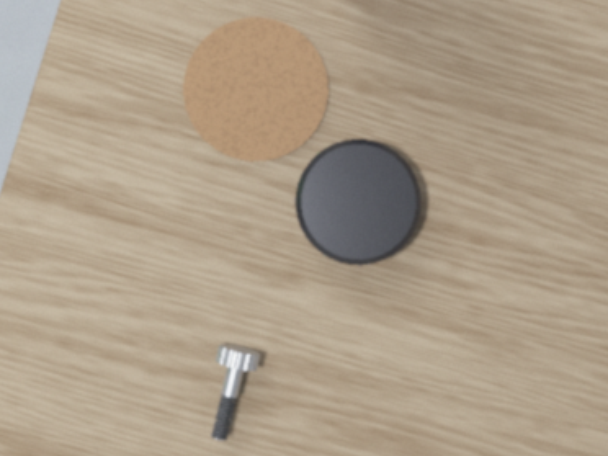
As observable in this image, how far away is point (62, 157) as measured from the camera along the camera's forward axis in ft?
2.24

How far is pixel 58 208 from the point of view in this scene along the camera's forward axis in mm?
682

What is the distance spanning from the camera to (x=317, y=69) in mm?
678

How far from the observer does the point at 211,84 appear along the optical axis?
2.223 ft

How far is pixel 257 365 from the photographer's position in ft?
2.20

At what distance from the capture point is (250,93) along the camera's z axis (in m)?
0.68

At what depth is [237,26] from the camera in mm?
677

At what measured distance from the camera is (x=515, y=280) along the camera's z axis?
26.98 inches
